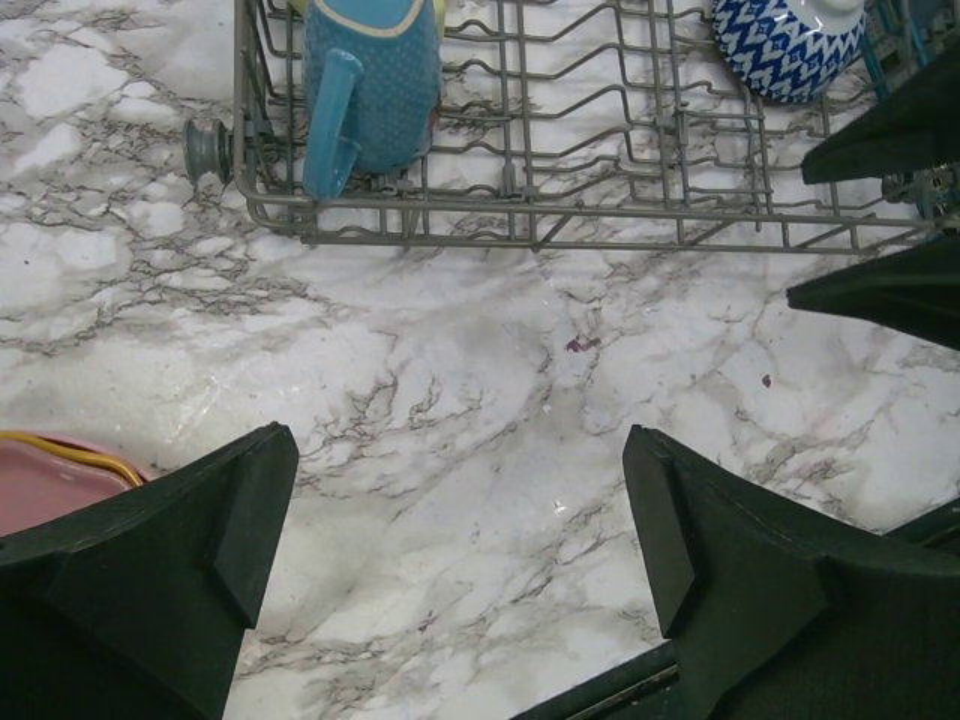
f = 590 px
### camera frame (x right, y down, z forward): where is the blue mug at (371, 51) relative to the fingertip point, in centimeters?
(-4.7, -16.7, 12.5)

